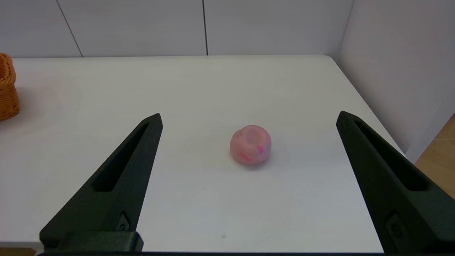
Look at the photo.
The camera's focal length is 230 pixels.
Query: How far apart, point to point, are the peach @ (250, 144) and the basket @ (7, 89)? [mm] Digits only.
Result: 502
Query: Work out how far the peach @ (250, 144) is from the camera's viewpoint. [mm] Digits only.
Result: 339
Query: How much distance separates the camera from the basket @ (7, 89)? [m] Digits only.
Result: 0.460
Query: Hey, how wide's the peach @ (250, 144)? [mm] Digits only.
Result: 63
